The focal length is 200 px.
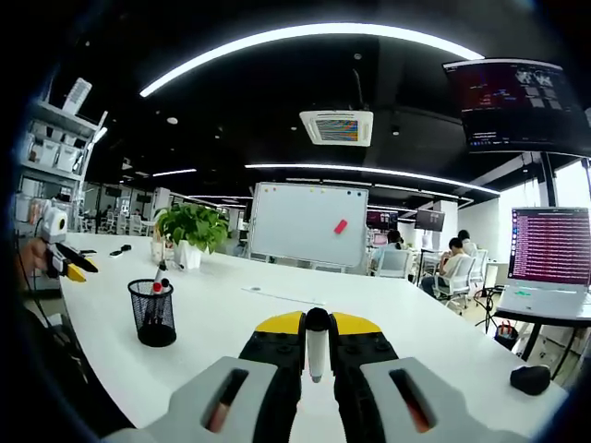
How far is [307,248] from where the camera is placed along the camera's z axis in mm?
1482

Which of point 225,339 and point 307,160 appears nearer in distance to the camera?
point 225,339

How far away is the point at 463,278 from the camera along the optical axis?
216.6cm

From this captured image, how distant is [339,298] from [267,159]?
403.8cm

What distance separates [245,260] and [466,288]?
312.5 cm

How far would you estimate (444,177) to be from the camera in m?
3.843

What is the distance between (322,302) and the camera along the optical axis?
60.3cm

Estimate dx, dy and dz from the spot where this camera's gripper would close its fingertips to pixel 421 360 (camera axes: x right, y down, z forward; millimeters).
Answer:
(196, 197, 124)

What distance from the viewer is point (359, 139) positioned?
2697 millimetres

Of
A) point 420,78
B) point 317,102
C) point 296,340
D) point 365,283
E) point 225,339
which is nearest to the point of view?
point 296,340

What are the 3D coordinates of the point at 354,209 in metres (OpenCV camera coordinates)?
(0.330, -0.113, 1.431)

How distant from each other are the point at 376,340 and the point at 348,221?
4.546ft

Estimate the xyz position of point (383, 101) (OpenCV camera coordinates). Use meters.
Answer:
(0.972, -1.628, 2.062)

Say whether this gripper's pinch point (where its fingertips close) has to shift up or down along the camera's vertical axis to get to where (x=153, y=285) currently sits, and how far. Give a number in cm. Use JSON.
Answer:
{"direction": "down", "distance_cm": 3.6}

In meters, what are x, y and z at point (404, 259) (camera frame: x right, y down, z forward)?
(1.370, 0.502, 2.549)

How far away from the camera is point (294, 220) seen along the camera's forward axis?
151.8 cm

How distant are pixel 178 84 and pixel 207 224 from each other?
2.587 metres

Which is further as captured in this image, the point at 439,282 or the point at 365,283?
the point at 439,282

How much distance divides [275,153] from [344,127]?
1.891 meters

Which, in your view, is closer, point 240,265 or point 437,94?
point 240,265

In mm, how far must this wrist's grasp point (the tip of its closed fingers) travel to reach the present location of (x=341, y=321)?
33

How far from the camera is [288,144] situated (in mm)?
3478

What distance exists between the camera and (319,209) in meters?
1.485

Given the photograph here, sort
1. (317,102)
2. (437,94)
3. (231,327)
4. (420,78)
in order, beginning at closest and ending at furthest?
(231,327)
(420,78)
(437,94)
(317,102)

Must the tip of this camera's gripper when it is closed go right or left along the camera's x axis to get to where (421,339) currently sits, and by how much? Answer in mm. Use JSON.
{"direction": "right", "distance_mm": 244}

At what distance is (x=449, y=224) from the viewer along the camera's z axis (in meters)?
4.978

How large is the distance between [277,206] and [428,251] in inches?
113.80
